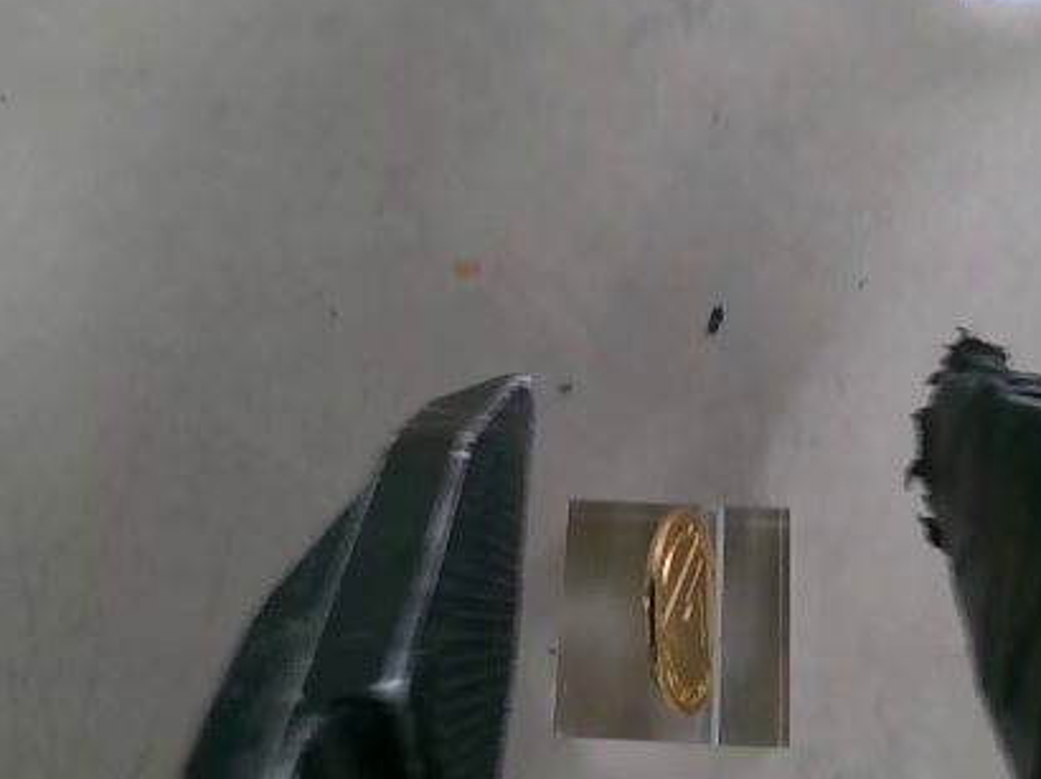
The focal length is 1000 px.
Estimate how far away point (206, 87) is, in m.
0.17
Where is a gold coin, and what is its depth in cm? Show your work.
Pixel: (679, 600)
Edges: (677, 709), (681, 511)
Size in the image = √((681 − 677)² + (709 − 511)²) = 198 px
Physical size ≈ 2.3 cm
Depth = focal length × physical size / size in the image = 1000 × 2.3 / 198 = 11.6 cm
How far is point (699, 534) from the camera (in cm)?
12.3
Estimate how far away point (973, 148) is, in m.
0.17
